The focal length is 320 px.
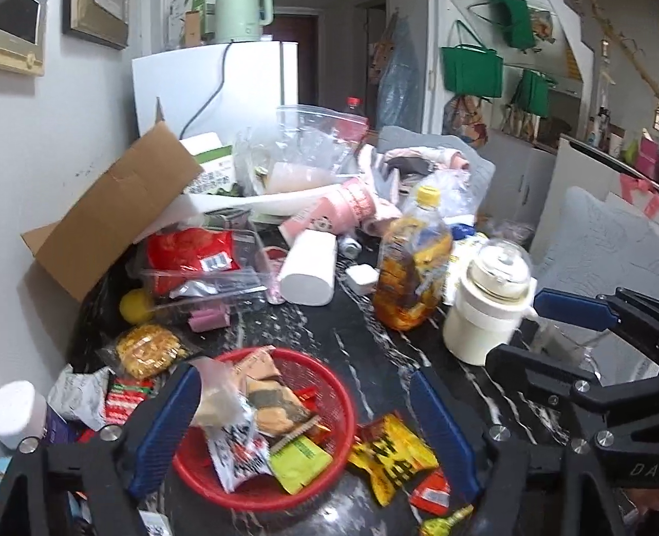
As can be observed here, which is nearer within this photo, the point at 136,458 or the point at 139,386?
the point at 136,458

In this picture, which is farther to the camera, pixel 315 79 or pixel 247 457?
pixel 315 79

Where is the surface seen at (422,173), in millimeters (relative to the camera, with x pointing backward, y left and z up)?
(-722, -229, 230)

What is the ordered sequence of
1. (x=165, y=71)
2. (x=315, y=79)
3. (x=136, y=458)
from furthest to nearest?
(x=315, y=79) > (x=165, y=71) > (x=136, y=458)

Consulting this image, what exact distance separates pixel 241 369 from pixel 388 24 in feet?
8.387

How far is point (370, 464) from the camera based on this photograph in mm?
257

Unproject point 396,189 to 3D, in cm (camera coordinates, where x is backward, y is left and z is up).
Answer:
(-69.4, -15.5, 17.9)

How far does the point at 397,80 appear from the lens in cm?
188.0

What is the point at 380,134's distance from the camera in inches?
35.79

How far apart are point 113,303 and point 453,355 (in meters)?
0.552

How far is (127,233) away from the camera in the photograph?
0.314 meters

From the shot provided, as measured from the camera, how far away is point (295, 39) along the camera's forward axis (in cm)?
298.7

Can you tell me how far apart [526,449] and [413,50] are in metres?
2.340

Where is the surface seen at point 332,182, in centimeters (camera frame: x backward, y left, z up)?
(-63.1, -0.7, 17.6)

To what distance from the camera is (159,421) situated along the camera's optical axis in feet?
0.244

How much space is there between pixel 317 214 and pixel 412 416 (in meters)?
0.377

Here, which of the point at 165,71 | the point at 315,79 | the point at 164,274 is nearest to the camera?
the point at 164,274

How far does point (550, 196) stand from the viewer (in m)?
1.459

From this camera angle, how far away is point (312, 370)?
0.319 m

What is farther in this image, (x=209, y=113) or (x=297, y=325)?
(x=209, y=113)

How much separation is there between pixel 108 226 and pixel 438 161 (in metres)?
0.642

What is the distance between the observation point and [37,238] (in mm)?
271

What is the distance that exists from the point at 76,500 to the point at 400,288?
453mm
